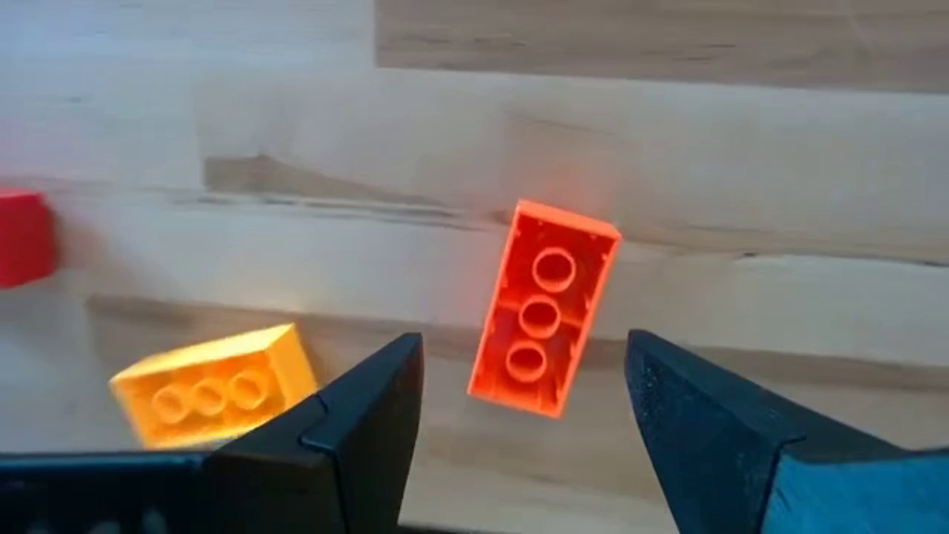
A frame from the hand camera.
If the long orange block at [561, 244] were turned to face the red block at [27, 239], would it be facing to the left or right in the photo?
Left

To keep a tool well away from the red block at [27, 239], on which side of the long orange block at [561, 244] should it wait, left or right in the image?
Right

